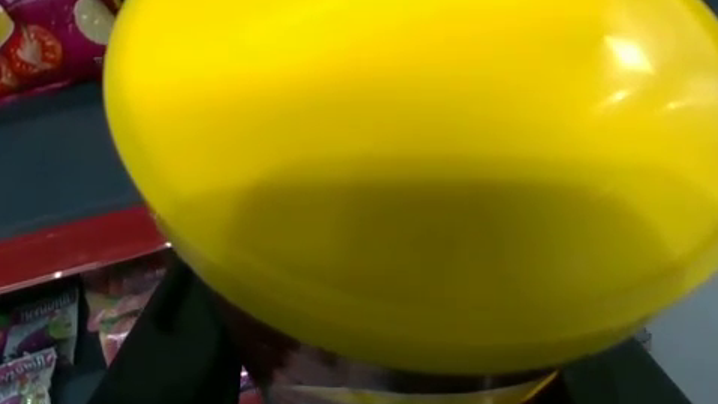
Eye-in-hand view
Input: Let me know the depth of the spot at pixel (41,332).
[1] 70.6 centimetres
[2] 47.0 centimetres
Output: 1
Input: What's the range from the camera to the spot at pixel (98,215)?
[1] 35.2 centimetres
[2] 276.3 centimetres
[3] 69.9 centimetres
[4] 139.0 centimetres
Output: 1
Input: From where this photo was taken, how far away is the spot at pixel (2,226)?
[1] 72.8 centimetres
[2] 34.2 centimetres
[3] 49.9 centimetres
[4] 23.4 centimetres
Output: 2
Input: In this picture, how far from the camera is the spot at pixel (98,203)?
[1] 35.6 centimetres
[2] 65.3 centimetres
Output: 1
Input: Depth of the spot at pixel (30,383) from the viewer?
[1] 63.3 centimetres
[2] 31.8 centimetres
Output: 1
